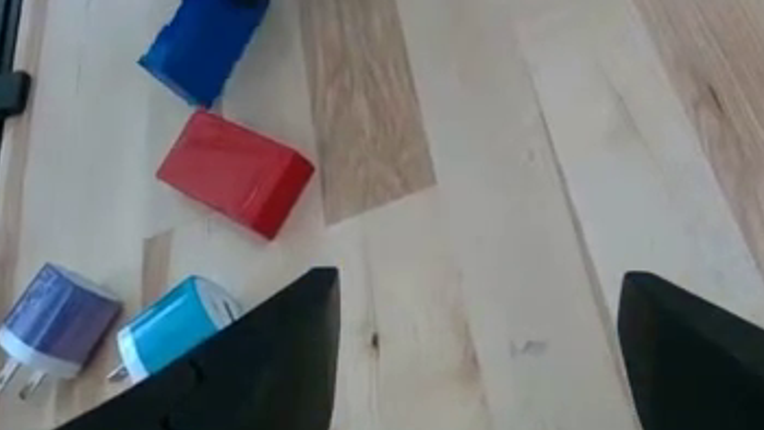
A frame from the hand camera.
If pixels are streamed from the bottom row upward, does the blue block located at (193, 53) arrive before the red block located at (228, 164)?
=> no
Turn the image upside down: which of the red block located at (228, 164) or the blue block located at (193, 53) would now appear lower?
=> the blue block
